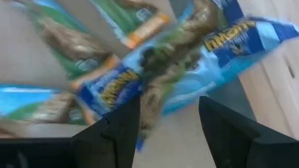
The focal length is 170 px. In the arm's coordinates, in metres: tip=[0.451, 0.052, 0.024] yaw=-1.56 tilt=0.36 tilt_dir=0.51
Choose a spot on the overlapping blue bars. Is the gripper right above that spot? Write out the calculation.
Overlapping blue bars: at (227, 45)
Where the gripper would land: (170, 100)
Offset right in the picture ≈ 0.035 m
Offset up in the picture ≈ 0.036 m
Picture right, in the arm's axes = (cos(yaw), sin(yaw)) = (cos(-1.56), sin(-1.56)) = (0.011, -1.000)
Picture up, in the arm's axes = (-sin(yaw), cos(yaw)) = (1.000, 0.011)
Move = offset right × picture right + offset up × picture up = 0.035 × (0.011, -1.000) + 0.036 × (1.000, 0.011) = (0.036, -0.035) m
Goal = tip + move = (0.451, 0.052) + (0.036, -0.035) = (0.487, 0.017) m
Distance to move = √(0.036² + (-0.035)²) = 0.050 m
Lined up (within 0.02 m)? 0.050 ≥ 0.02, so no
